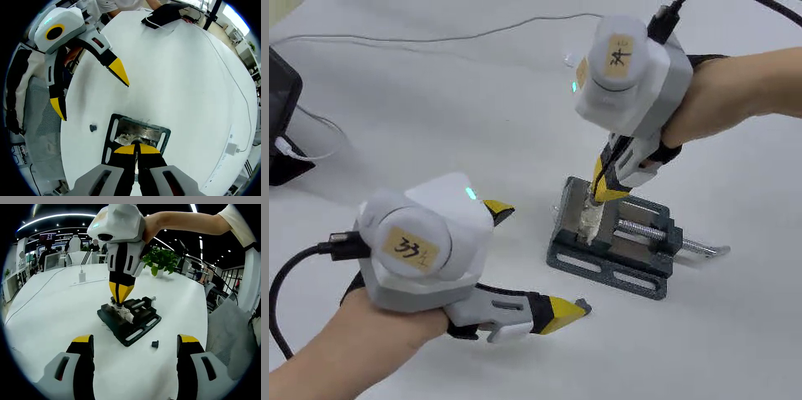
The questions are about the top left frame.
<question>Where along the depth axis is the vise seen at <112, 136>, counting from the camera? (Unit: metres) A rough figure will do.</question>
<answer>~0.19 metres</answer>
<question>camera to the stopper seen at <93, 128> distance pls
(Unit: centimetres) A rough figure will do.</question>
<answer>~18 centimetres</answer>
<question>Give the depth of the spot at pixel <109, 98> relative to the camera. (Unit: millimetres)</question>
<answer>~200 millimetres</answer>
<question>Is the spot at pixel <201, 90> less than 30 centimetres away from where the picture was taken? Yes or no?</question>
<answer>yes</answer>
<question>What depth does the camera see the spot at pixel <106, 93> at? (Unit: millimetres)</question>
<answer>~202 millimetres</answer>
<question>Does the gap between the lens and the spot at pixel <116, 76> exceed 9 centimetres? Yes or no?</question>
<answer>yes</answer>
